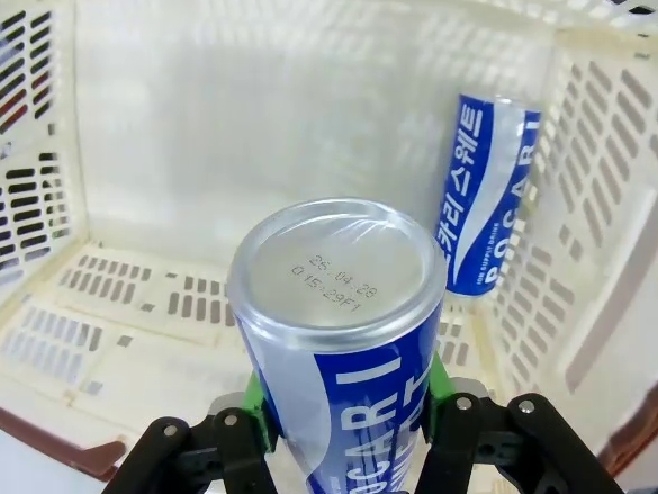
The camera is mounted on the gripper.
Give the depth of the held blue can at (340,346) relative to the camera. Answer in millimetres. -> 83
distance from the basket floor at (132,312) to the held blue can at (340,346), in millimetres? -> 243
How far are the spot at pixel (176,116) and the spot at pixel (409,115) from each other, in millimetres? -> 167
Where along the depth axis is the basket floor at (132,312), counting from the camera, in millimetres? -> 274
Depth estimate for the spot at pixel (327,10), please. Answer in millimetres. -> 228
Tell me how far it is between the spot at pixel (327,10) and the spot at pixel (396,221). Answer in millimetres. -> 189
